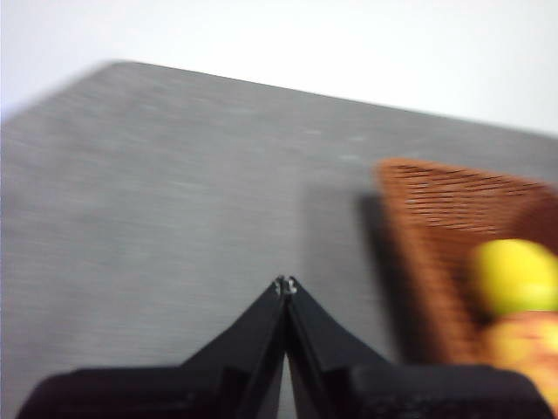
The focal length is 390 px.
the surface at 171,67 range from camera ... 0.717 metres
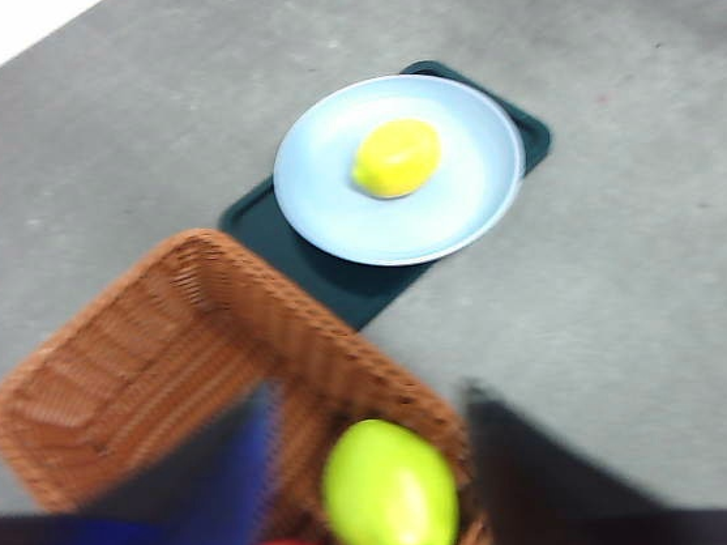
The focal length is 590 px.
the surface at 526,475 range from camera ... 0.088 metres
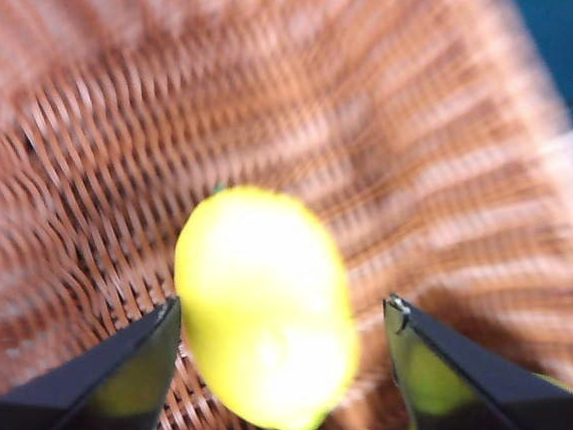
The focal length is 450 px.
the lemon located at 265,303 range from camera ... 0.132 metres
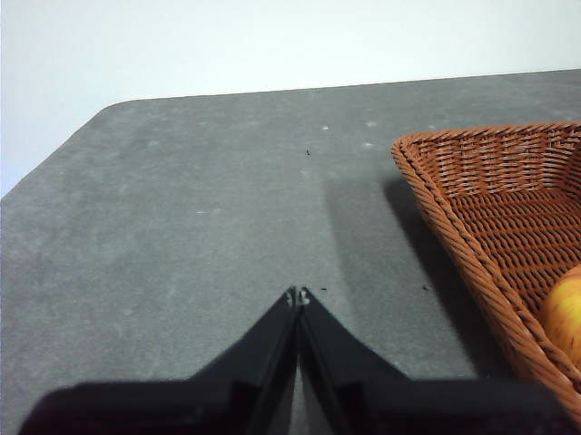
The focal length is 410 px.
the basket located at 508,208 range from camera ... 0.361 metres
